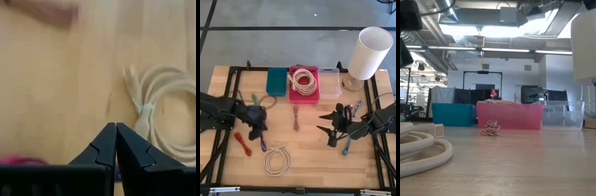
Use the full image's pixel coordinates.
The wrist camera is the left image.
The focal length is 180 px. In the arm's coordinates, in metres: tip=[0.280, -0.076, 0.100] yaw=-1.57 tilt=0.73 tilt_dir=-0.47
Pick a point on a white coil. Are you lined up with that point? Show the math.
White coil: at (178, 122)
Spot straight below the gripper: (71, 140)
Error right in the picture ≈ 0.170 m
Error up in the picture ≈ 0.031 m
Picture right, in the arm's axes = (cos(yaw), sin(yaw)) = (cos(-1.57), sin(-1.57)) = (0.001, -1.000)
Picture up, in the arm's axes = (-sin(yaw), cos(yaw)) = (1.000, 0.001)
Move = error right × picture right + error up × picture up = 0.170 × (0.001, -1.000) + 0.031 × (1.000, 0.001) = (0.031, -0.170) m
Goal = tip + move = (0.280, -0.076) + (0.031, -0.170) = (0.311, -0.246) m
Distance to move = √(0.031² + (-0.170)²) = 0.173 m
Lined up (within 0.02 m)? 0.173 ≥ 0.02, so no
